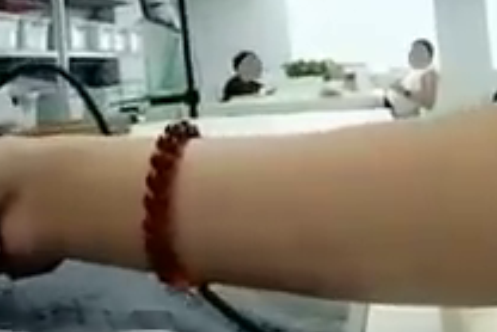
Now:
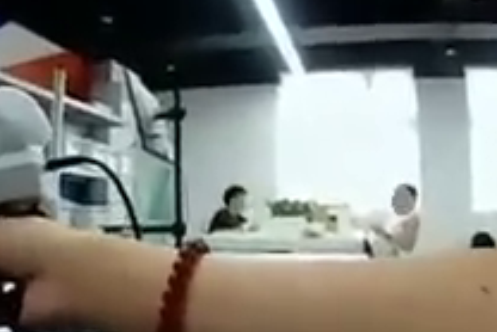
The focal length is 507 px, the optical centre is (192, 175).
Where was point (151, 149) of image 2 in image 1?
[156, 18]
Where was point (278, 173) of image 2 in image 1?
[290, 34]
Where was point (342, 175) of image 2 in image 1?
[357, 33]
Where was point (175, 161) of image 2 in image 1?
[182, 28]
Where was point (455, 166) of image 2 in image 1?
[471, 22]
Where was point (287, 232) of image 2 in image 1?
[304, 93]
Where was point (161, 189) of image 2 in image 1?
[170, 59]
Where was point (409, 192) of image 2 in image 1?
[426, 47]
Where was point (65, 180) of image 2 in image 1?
[75, 65]
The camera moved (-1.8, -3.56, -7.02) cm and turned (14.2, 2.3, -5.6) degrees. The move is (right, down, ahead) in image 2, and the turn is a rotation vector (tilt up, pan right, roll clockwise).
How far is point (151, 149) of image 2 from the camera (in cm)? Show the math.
Same point in image 1: (156, 18)
Lens distortion: too large to triangulate
Depth by eye ≈ 220.0 cm
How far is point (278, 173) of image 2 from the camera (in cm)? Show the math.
Same point in image 1: (290, 34)
Lens distortion: too large to triangulate
Depth by eye ≈ 524.6 cm
